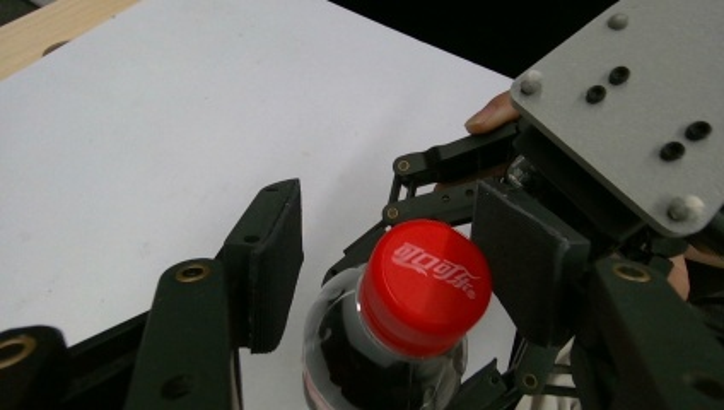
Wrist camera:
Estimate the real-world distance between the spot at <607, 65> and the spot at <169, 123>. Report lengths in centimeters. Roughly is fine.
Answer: 34 cm
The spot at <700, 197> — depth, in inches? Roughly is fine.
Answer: 4 in
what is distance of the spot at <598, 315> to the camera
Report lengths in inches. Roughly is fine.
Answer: 3 in
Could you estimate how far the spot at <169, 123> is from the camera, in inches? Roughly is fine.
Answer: 13 in
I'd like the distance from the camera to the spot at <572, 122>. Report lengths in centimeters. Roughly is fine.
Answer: 11 cm
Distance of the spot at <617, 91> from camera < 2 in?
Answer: no
